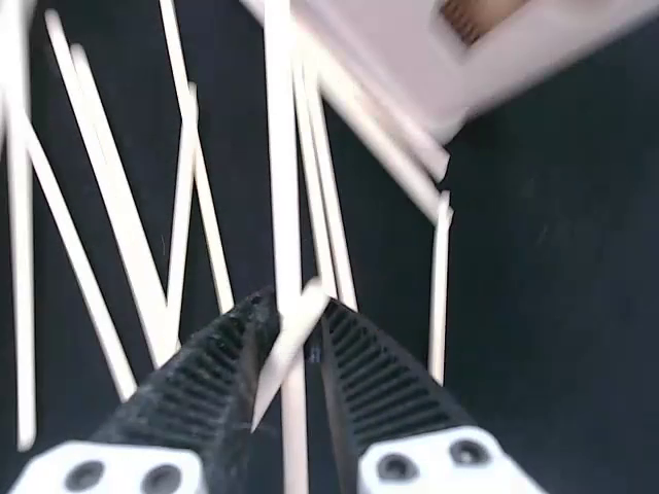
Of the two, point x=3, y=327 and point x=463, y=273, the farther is point x=463, y=273.
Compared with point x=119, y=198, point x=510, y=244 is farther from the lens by 51 mm.
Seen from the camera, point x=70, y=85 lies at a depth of 195 mm.
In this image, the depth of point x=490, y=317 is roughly 246 mm.
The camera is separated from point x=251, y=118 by 216 mm.
